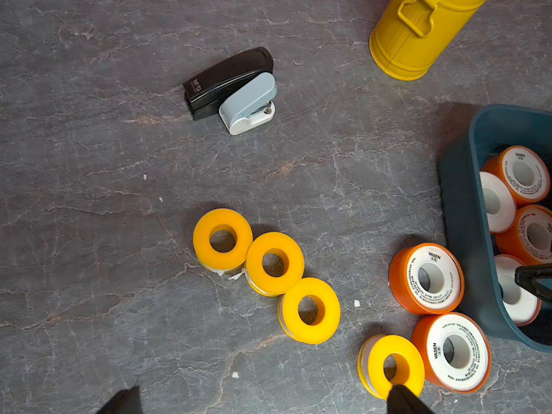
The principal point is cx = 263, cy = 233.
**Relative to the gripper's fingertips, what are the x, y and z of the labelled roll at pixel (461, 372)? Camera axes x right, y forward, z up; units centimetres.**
(19.7, 19.5, -7.7)

